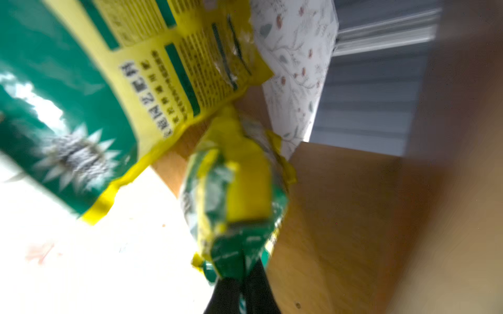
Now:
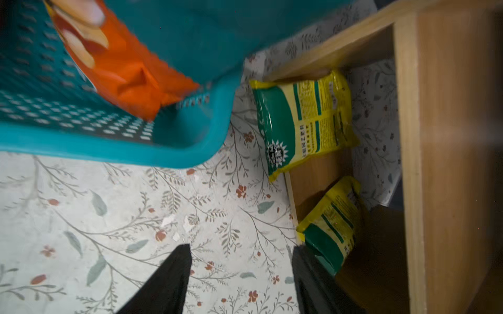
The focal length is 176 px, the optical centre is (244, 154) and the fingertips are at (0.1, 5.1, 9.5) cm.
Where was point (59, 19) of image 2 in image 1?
out of view
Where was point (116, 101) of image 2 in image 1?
out of view
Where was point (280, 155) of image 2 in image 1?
[95, 159]
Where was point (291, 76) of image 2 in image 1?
out of view
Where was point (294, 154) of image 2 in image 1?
[136, 141]
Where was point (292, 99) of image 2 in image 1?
out of view
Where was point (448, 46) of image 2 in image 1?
out of view
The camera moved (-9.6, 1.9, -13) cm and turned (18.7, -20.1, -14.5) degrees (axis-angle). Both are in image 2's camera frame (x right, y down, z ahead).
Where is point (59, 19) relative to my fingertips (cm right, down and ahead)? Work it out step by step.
Same point in image 1: out of view, so can't triangulate
Depth ≈ 9.6 cm
Right of the camera ≈ -10.2 cm
Down from the camera ≈ -6.9 cm
From the fingertips = (right, down, depth) - fingertips = (-10.2, -6.9, 9.6) - (0.1, 5.1, 9.5) = (-10.3, -12.0, 0.1) cm
If I closed now, would that point be between the fingertips? no
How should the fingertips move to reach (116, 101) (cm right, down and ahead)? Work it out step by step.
Same point in image 1: out of view, so can't triangulate
Depth ≈ 13.9 cm
Right of the camera ≈ -10.1 cm
Down from the camera ≈ -3.9 cm
From the fingertips = (right, down, depth) - fingertips = (-10.1, -3.9, 13.9) - (0.1, 5.1, 9.5) = (-10.2, -9.0, 4.4) cm
If I closed now, would that point be between the fingertips? no
